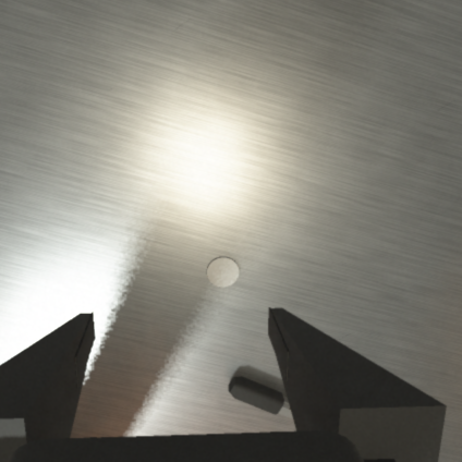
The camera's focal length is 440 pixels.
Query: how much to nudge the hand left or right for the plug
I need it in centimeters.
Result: It comes to 5.8 centimetres to the right.
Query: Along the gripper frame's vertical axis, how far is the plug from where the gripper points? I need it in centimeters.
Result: That's 14.1 centimetres down, gripper frame.
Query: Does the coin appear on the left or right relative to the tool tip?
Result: For the coin, it's right.
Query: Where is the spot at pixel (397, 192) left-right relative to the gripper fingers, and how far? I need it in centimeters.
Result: Something like 14.7 centimetres to the right.
